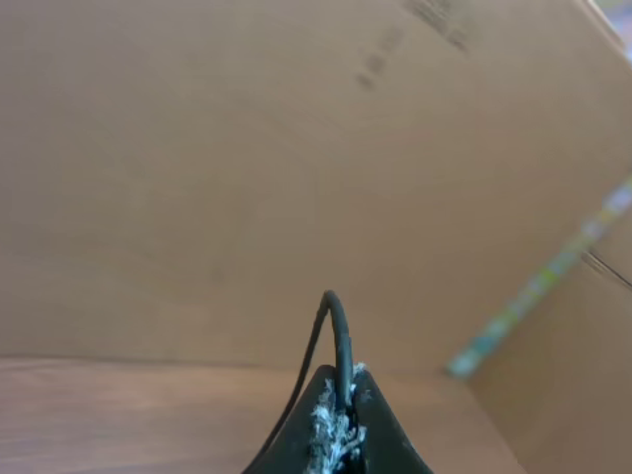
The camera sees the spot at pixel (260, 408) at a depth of 0.700 metres.
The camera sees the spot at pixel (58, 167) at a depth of 0.462 metres.
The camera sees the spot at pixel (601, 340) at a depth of 0.832 metres.
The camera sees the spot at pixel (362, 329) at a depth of 0.809 metres.
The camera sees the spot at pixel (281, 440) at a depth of 0.063 metres.
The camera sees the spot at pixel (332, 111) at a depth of 0.516 metres.
